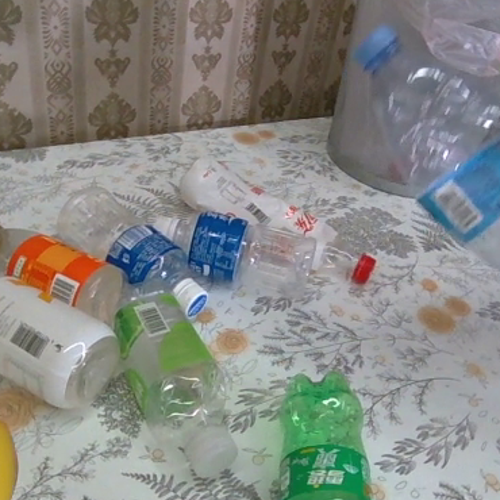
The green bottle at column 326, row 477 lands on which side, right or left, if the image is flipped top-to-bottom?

Right.

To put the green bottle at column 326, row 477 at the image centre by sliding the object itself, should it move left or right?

Left.

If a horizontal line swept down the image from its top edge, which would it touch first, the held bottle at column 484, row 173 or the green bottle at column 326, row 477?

The held bottle.

